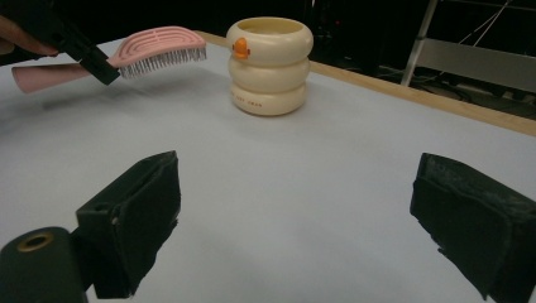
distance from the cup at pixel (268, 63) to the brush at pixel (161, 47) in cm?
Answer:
About 14.7 cm.
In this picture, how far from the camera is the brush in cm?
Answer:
About 34.5 cm.
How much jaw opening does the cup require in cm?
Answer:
About 9.6 cm.
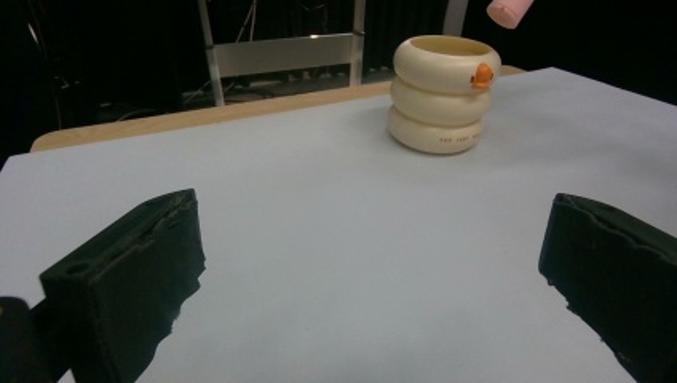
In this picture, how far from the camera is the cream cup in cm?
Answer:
About 32.2 cm.
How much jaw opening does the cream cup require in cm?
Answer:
About 9.8 cm.
